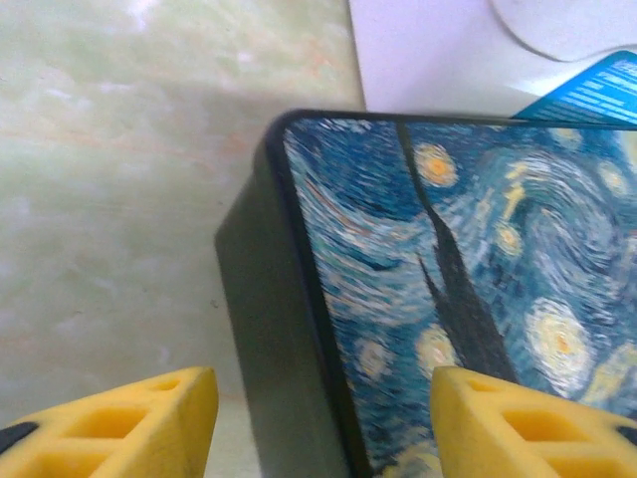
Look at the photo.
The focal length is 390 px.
Of the two, the point at column 174, row 290 and the point at column 317, row 65, which is closest to the camera? The point at column 174, row 290.
distance camera the point at column 233, row 449
Roughly is fine. 155 millimetres.
In terms of depth, which comes first from the camera: the point at column 110, row 32 or the point at column 348, row 205? The point at column 348, row 205.
